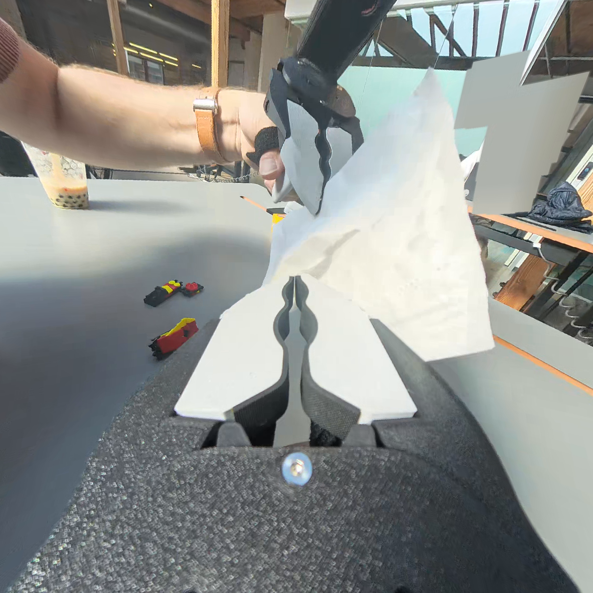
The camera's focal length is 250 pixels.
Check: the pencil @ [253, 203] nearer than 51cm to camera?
no
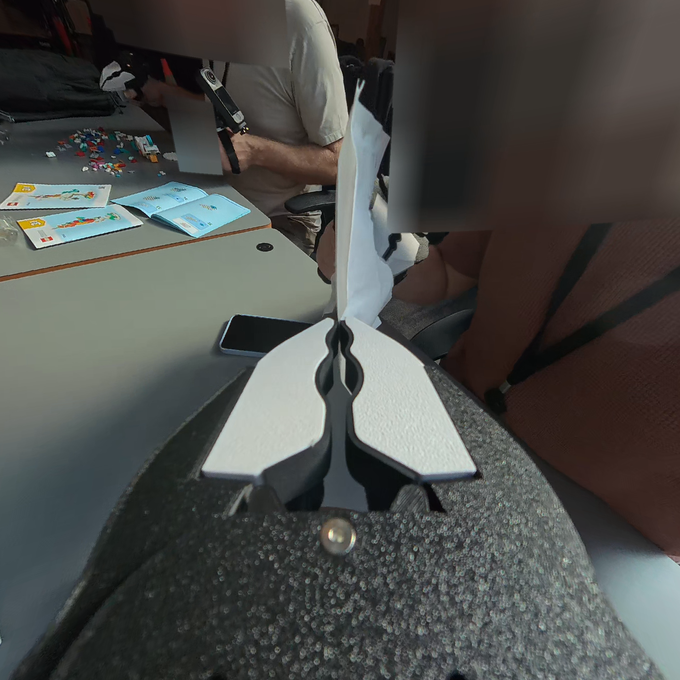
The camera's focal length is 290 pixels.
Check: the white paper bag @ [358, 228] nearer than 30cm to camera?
yes
